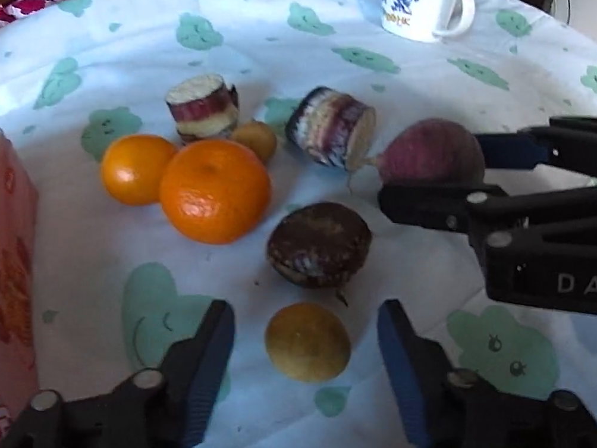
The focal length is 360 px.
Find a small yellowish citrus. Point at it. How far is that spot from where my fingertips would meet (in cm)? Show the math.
Where the fingertips would meet: pixel (304, 312), depth ≈ 13.1 cm
Small yellowish citrus: pixel (308, 341), depth ≈ 10.7 cm
Ahead = object depth - fingertip depth = 10.7 - 13.1 = -2.4 cm
Right of the fingertips ≈ 0.1 cm
Down from the fingertips ≈ 0.3 cm
Total distance = sqrt(ahead^2 + right^2 + down^2) = sqrt((-2.4)^2 + 0.1^2 + 0.3^2) = 2.4 cm
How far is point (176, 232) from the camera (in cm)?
15.9
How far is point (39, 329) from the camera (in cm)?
12.0
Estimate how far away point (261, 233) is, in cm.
16.1
